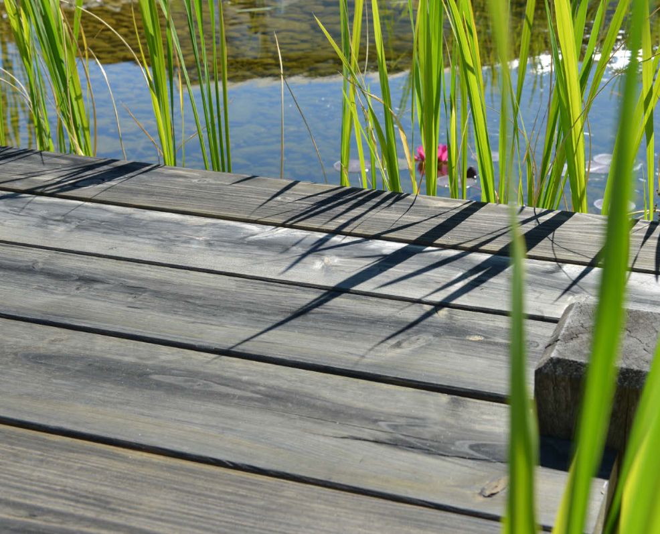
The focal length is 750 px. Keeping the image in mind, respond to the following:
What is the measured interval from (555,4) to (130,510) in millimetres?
926

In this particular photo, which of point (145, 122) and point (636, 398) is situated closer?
point (636, 398)

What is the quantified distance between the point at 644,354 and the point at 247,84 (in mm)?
3353

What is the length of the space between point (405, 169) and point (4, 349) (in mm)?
2274

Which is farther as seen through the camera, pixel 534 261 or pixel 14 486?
pixel 534 261

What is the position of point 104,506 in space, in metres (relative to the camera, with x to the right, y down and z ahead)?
(-0.19, 0.21, 0.65)

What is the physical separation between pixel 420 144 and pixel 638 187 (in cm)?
89

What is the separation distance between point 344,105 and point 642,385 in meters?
0.95

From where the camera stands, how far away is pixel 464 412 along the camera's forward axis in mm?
769

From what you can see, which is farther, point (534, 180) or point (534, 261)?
point (534, 180)

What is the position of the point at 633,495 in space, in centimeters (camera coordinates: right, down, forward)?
(12, 9, 29)

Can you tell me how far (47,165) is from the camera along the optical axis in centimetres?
149

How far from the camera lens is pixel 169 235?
1199 mm

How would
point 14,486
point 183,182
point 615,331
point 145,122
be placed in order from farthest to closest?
point 145,122, point 183,182, point 14,486, point 615,331

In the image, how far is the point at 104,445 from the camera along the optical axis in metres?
0.73

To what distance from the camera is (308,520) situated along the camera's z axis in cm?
63

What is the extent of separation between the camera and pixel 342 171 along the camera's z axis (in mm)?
1570

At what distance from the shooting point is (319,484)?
2.21 ft

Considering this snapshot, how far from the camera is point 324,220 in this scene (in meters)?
1.23

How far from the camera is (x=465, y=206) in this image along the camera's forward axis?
1283 millimetres

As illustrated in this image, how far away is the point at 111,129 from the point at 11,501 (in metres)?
2.90

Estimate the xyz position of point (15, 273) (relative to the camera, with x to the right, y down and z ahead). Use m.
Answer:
(-0.45, 0.01, 1.07)

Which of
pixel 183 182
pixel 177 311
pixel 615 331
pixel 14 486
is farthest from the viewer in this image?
pixel 183 182
